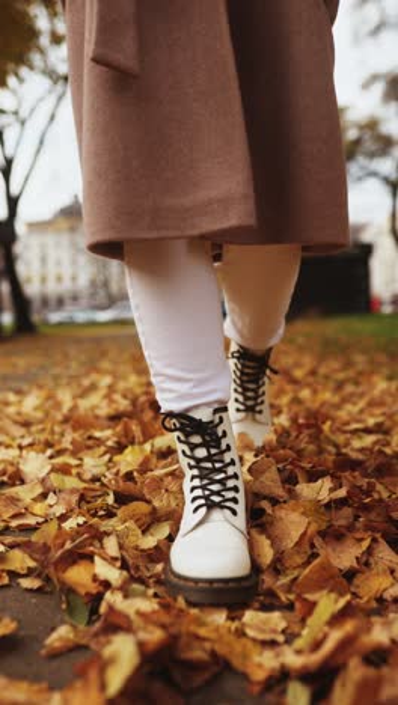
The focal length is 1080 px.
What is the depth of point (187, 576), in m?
1.318
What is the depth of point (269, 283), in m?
1.756
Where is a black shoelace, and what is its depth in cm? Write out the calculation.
Position in the image: (207, 461)
Edges: (184, 413), (235, 515)
Size in pixels = √((235 − 184)² + (515 − 413)²) = 114 px
True size ≈ 14.9 cm
Distance from the camera = focal length × true size / size in pixels = 1080 × 14.9 / 114 = 141.2 cm
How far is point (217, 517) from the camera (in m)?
1.375
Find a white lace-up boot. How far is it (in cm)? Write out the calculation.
Position in the image: (210, 512)
Edges: (202, 407), (216, 603)
Size in pixels = √((216 − 202)² + (603 − 407)²) = 196 px
True size ≈ 25.1 cm
Distance from the camera = focal length × true size / size in pixels = 1080 × 25.1 / 196 = 138.3 cm
